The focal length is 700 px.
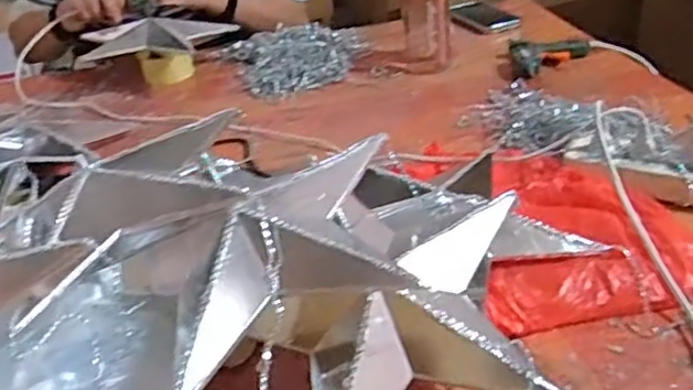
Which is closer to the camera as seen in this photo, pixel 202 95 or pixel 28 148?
pixel 28 148

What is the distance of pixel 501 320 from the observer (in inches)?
21.84

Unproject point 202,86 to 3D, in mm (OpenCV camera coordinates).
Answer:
(-244, -184, 1170)

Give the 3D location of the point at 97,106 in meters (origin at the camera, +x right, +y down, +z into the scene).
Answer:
(-0.391, -0.140, 1.085)

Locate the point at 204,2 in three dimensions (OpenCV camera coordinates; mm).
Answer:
(-262, -355, 1268)

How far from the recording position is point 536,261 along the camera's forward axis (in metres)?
0.589

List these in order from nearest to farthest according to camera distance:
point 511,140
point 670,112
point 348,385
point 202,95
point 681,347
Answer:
point 348,385, point 681,347, point 511,140, point 670,112, point 202,95

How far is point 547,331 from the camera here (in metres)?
0.559

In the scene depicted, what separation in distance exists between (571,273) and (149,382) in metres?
0.335

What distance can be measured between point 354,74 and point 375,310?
0.692 meters

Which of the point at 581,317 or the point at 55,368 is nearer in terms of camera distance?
the point at 55,368

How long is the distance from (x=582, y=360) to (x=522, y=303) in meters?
0.060

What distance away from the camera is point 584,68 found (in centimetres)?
112.4

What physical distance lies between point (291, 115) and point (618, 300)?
566 mm

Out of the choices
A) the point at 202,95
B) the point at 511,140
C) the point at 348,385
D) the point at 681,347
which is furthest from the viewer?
the point at 202,95

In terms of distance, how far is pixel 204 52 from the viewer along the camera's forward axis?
128.8 centimetres

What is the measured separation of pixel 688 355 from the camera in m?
0.525

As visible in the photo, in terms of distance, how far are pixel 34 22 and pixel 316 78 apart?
66.0 centimetres

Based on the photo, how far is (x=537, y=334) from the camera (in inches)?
21.90

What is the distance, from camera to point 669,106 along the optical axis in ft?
3.241

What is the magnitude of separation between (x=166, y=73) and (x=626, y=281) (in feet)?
2.695

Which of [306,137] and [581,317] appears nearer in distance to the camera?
[581,317]

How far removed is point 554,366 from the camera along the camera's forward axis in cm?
52.7
